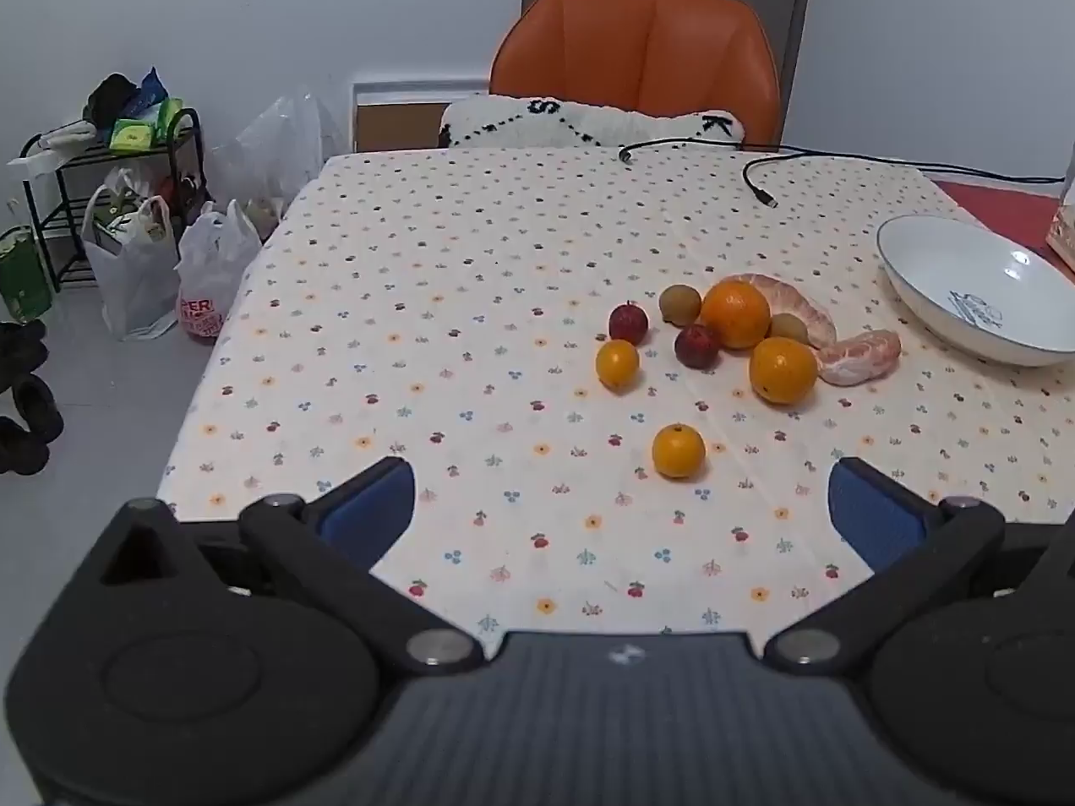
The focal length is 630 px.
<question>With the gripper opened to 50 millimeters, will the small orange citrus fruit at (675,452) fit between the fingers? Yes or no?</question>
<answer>Yes.</answer>
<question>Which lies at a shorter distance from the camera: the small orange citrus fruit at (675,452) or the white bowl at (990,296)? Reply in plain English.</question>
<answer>That would be the small orange citrus fruit.</answer>
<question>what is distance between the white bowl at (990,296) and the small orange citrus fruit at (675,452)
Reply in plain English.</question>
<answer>The distance is about 360 millimeters.</answer>
